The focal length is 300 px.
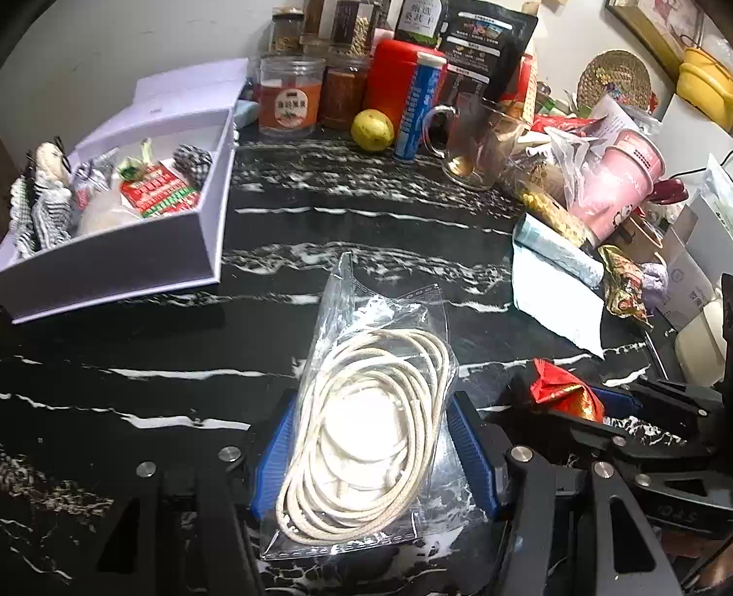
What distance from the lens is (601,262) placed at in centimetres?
27.4

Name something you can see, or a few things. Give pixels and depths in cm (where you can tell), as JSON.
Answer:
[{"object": "black marble counter", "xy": [325, 231], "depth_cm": 23.8}, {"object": "lavender box", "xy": [129, 260], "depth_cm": 14.4}, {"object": "checked cloth", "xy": [38, 215]}, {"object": "glass mug", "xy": [477, 144]}, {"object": "red canister", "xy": [399, 79], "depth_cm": 30.4}, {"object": "lemon", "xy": [372, 128], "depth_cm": 31.9}]

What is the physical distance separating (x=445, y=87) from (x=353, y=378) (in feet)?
1.452

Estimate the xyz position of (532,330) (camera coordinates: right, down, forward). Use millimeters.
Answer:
(132, 24, 211)

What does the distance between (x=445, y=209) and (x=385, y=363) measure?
230 mm

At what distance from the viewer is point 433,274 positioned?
0.748ft

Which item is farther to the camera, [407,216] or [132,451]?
[407,216]

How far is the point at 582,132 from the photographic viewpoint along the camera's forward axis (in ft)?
0.959

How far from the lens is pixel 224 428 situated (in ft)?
0.425

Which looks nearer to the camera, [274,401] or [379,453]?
[379,453]

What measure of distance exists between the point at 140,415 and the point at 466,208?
0.341m

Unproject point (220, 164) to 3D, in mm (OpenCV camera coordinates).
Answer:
(-118, -110, 206)

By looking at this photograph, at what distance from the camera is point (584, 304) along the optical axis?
246mm

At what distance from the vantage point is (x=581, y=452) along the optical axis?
0.104 m

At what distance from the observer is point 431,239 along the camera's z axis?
257 mm

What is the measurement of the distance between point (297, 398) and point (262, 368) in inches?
2.32

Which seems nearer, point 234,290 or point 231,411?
point 231,411

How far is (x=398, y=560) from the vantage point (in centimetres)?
10.1
